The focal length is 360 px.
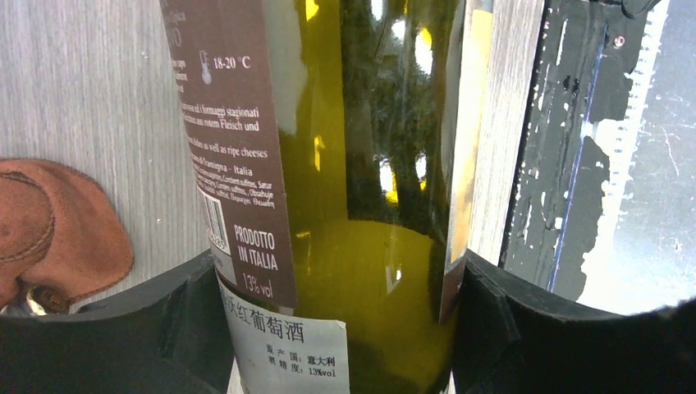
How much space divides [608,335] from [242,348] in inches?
3.19

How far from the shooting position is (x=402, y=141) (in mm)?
66

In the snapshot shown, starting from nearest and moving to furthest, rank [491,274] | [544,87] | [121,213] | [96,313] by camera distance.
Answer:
[96,313] → [491,274] → [121,213] → [544,87]

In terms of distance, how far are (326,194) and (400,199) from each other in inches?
0.58

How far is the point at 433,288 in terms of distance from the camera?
81 mm

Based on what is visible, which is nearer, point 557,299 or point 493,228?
point 557,299

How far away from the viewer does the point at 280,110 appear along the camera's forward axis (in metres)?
0.06

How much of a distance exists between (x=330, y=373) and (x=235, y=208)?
0.04 m

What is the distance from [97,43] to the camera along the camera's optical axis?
0.765 feet

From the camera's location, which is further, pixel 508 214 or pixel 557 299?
pixel 508 214

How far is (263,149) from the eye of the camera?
0.07 m

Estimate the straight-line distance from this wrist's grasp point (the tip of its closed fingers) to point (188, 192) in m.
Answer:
0.17

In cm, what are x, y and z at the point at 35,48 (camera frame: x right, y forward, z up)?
(-20.1, 22.6, 9.7)

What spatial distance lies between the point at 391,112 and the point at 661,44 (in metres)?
0.42

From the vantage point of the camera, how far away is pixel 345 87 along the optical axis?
61 millimetres

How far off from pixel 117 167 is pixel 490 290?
263 millimetres

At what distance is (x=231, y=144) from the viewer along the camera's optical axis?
2.62 inches

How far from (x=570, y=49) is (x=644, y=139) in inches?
5.13

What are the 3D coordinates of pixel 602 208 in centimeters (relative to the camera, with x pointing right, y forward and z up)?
(26.3, 36.3, -1.0)

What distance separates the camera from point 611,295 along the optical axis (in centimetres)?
39.1

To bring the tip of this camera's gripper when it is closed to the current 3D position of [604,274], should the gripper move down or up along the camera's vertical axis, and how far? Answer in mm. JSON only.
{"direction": "down", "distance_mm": 64}

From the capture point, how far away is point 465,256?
93mm

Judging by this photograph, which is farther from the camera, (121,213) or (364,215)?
(121,213)

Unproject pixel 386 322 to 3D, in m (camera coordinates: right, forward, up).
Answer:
(0.009, 0.078, -0.027)

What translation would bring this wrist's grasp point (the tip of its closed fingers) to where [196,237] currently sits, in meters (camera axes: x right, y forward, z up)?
(-0.115, 0.125, -0.012)

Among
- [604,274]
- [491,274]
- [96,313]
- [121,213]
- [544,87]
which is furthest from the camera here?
[604,274]

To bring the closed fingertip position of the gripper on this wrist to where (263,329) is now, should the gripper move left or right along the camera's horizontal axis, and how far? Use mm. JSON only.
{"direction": "left", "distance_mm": 17}
